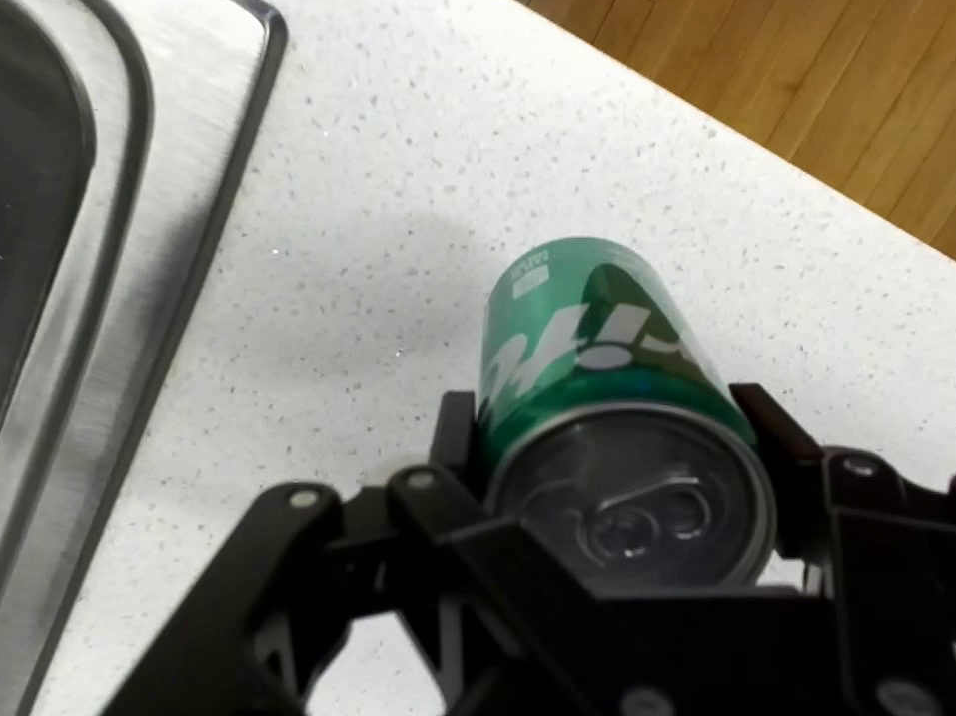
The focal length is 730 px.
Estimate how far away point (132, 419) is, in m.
0.307
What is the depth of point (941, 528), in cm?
11.4
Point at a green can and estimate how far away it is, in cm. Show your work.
Pixel: (621, 459)
Edge pixels: (478, 422), (734, 406)
Span in pixels = √((734 - 478)² + (422 - 406)²) = 256 px
Real span ≈ 4.7 cm
Depth = focal length · real span / span in pixels = 730 · 4.7 / 256 = 13.4 cm
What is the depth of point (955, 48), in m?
1.194
